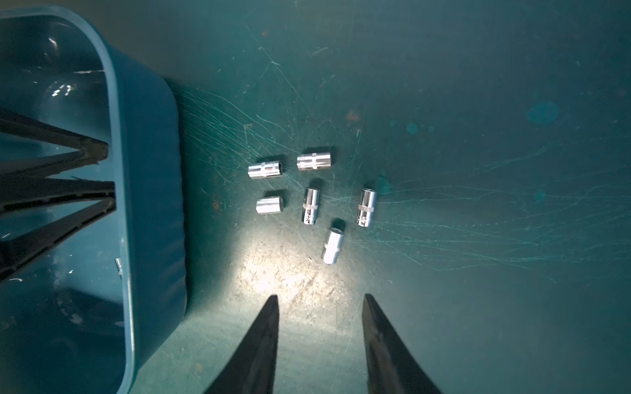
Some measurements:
gripper advance to level with the shiny metal socket at pixel (369, 194) = 8 cm
gripper advance to level with the chrome socket at pixel (270, 168) = 10 cm
the chrome socket at pixel (270, 168) left/right of gripper = left
Vertical end effector aim correction toward the shiny metal socket at pixel (369, 194) (wrist cam) = up
